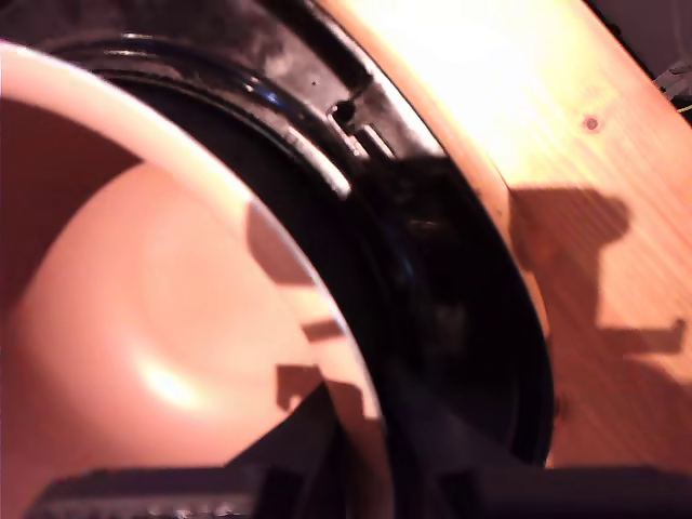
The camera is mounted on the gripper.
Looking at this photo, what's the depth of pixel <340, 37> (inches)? About 4.7 in
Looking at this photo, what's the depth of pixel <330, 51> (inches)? About 4.8 in
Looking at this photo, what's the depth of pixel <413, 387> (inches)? About 4.3 in
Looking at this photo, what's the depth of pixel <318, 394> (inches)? About 4.2 in
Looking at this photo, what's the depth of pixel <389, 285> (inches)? About 5.1 in
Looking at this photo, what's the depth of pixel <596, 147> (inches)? About 10.9 in
